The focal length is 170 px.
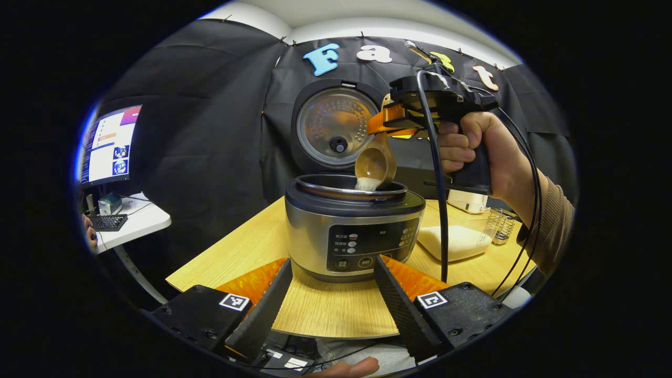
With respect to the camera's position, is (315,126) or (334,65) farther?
(334,65)

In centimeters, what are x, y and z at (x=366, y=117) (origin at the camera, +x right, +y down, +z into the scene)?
(7.2, -18.5, 32.4)

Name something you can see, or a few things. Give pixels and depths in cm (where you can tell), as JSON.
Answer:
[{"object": "wooden table", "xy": [325, 310], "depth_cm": 16.2}, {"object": "monitor", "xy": [107, 147]}, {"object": "wooden spoon", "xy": [375, 165]}, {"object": "wire chopstick holder", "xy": [501, 228]}, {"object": "rice cooker", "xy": [354, 231], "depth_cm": 17.2}]

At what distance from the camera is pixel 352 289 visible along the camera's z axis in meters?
0.205

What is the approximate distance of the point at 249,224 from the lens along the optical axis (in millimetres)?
409

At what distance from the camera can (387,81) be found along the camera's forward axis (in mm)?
659

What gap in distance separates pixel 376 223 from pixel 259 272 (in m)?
0.127

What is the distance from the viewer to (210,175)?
25.00 inches

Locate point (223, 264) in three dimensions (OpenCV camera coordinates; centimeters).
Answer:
(-18.9, 14.1, 21.7)

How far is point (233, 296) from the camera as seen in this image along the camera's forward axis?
64 millimetres

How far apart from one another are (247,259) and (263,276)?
189 millimetres

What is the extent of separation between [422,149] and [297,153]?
2.063 ft

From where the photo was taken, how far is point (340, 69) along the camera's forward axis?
698 millimetres

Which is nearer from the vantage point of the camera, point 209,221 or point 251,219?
point 251,219

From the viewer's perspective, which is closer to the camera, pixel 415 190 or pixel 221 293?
pixel 221 293

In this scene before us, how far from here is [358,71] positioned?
681mm

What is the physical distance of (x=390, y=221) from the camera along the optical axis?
176 mm

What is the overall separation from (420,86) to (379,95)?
0.223 metres
